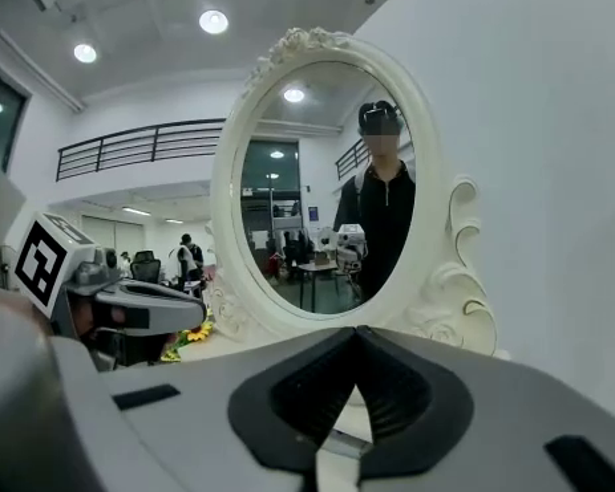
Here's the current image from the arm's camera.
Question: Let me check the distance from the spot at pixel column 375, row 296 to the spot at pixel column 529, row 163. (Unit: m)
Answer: 0.318 m

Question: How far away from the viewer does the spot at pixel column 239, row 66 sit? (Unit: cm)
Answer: 274.5 cm

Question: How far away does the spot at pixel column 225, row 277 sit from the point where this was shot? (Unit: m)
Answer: 0.515 m

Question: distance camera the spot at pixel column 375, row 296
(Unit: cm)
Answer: 30.9 cm

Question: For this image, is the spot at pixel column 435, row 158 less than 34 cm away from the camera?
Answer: yes

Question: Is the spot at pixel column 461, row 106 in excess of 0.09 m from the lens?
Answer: yes

